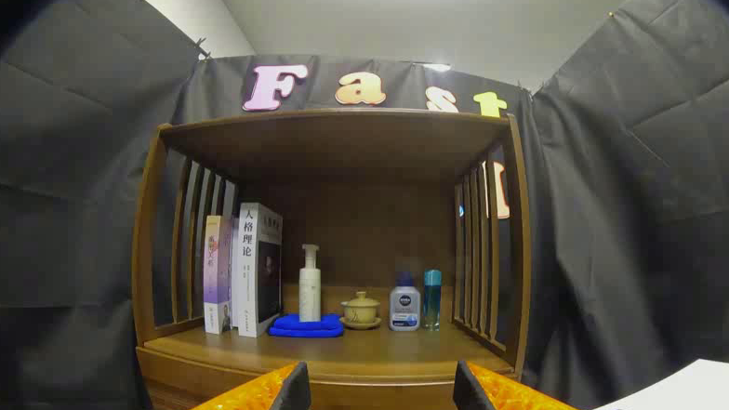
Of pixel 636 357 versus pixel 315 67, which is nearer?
pixel 636 357

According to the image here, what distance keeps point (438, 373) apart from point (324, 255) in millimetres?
433

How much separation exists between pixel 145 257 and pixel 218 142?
0.25 m

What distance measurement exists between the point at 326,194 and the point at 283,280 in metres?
0.26

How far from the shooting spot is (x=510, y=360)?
31.5cm

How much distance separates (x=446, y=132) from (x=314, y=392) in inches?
17.67

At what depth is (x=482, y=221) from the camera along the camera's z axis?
0.50 meters

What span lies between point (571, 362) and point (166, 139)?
4.306 ft

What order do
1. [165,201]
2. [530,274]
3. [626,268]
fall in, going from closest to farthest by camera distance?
[530,274] < [626,268] < [165,201]

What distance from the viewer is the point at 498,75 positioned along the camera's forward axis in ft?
6.43

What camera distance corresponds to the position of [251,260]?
499 mm

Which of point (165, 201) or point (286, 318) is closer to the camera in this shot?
point (286, 318)

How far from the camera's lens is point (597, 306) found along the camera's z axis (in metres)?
0.73

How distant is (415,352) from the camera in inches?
15.96

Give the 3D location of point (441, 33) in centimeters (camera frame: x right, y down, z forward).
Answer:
(58.3, -167.1, 211.0)

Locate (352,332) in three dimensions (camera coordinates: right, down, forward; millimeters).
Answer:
(-26, 279, 540)

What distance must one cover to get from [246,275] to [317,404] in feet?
0.94

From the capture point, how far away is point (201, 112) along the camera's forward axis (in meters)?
1.21

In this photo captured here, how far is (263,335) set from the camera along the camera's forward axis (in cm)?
48.1

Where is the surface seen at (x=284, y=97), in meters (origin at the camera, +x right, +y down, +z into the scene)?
(-0.394, -0.618, 1.387)

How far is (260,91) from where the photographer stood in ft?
4.44

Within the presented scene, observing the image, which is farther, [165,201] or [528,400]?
[165,201]

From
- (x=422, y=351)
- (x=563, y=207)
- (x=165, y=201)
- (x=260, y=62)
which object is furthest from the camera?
(x=260, y=62)
